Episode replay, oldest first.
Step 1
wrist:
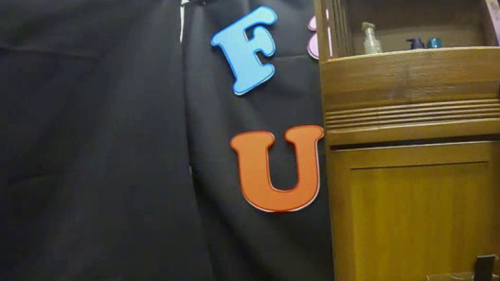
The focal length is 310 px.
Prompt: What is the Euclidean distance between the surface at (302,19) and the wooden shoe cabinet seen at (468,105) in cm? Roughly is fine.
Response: ~74 centimetres.

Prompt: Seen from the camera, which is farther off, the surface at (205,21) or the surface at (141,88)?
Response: The surface at (205,21).

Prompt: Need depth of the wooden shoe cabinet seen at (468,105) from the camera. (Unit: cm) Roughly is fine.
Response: ~33 centimetres.

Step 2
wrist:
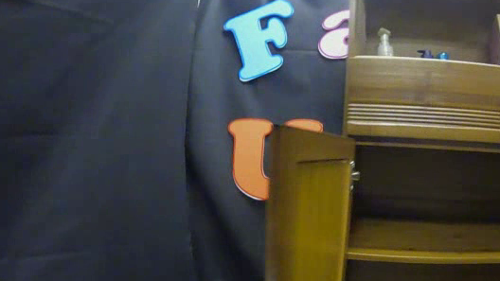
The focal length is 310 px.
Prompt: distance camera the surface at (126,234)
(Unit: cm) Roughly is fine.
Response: ~77 centimetres.

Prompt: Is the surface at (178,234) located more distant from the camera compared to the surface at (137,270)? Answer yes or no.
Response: Yes.

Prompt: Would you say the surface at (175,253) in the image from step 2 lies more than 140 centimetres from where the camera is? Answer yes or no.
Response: No.

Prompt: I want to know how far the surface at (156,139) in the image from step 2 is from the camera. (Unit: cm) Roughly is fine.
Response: ~89 centimetres.

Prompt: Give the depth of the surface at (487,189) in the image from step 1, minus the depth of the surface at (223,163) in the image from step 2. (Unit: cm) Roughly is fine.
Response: -68 centimetres.

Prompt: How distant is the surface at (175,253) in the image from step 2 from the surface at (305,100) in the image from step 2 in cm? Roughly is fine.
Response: ~69 centimetres.

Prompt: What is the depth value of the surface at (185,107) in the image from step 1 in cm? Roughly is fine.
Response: ~105 centimetres.

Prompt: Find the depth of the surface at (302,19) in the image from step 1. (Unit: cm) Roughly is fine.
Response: ~93 centimetres.

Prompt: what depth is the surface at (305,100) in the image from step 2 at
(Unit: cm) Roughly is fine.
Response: ~93 centimetres.

